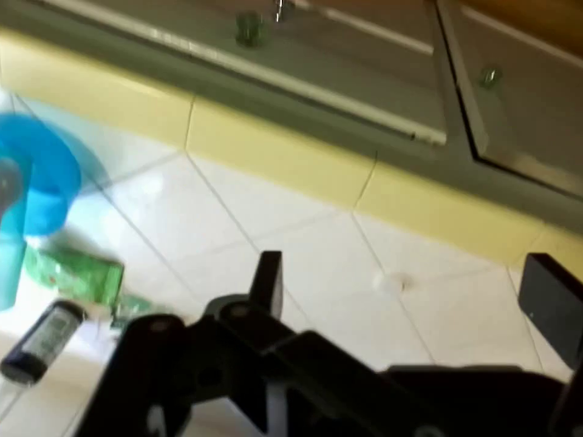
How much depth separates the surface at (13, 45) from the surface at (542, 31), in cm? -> around 64.3 centimetres
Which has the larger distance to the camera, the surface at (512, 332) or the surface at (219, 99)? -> the surface at (512, 332)
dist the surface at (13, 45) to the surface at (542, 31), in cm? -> around 106.0 centimetres
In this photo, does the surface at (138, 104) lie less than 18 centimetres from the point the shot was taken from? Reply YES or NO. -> NO
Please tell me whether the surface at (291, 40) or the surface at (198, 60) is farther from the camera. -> the surface at (291, 40)
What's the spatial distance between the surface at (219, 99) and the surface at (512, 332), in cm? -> around 35.7 centimetres
